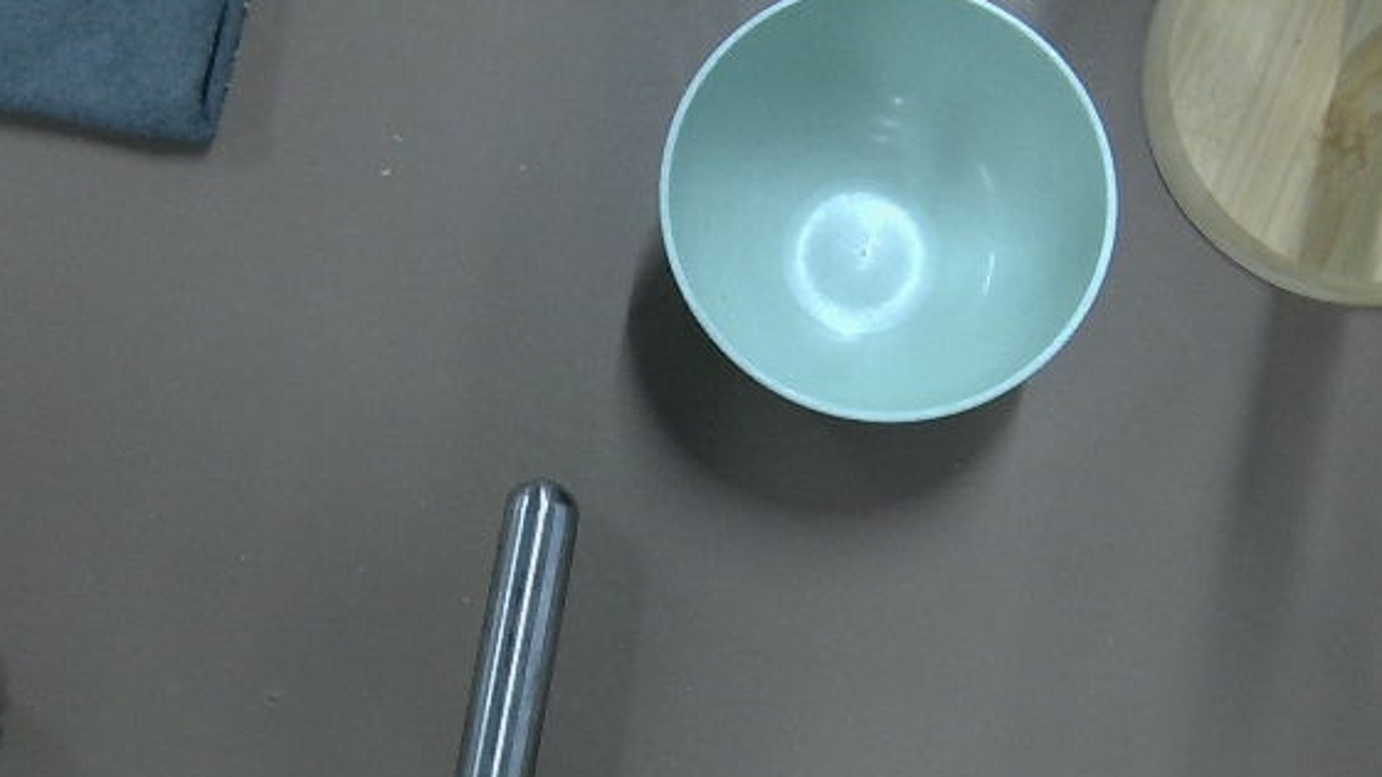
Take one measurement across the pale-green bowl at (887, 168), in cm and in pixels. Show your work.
Actual size ≈ 13.3 cm
Edge pixels: (727, 40), (1046, 359)
Size in the image = √((1046 - 727)² + (359 - 40)²) = 451 px
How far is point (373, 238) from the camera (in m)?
0.389
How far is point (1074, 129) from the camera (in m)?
0.340
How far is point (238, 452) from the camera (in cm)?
38.2
